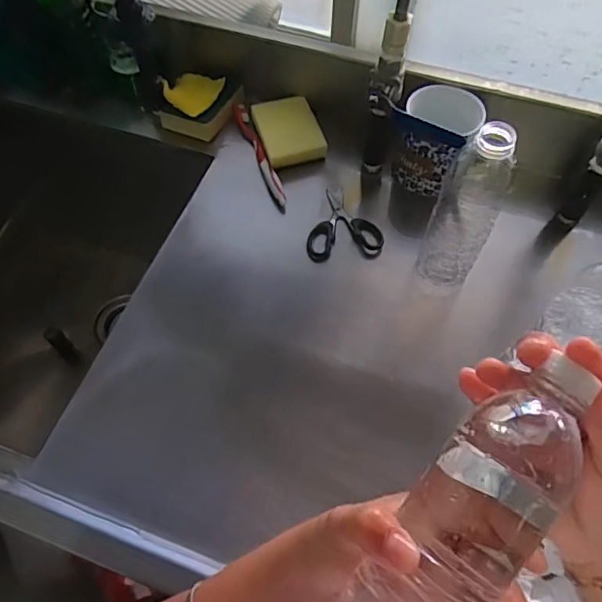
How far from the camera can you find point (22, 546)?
31.36 inches

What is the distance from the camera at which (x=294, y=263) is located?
622 millimetres

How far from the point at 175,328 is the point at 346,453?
8.90 inches

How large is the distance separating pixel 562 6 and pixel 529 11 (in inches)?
1.38

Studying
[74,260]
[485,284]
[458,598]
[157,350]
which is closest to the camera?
[458,598]

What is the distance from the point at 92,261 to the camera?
1.085 m

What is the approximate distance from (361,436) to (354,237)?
24.9 centimetres

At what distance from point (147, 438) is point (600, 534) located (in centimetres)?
40.1

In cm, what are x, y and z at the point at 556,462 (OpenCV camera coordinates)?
(11.9, 7.5, 24.5)

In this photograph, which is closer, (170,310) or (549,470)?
(549,470)

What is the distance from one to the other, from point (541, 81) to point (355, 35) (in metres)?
0.253

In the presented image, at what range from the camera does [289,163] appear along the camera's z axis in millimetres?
682

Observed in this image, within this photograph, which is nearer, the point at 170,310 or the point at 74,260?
the point at 170,310

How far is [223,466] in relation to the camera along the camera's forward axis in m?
0.514

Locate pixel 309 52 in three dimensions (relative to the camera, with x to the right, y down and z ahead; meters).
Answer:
(0.011, -0.328, 0.690)

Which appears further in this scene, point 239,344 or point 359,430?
point 239,344

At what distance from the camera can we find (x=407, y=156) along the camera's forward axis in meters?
0.638

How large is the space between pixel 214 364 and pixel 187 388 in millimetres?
38

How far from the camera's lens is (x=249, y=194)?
662mm

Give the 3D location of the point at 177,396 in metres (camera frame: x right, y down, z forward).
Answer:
(-0.130, 0.100, 0.546)

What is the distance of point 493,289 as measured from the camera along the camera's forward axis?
739 millimetres

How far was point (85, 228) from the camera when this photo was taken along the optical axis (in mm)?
1064

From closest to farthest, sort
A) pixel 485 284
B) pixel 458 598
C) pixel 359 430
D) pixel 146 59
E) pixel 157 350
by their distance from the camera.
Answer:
pixel 458 598 < pixel 359 430 < pixel 157 350 < pixel 146 59 < pixel 485 284
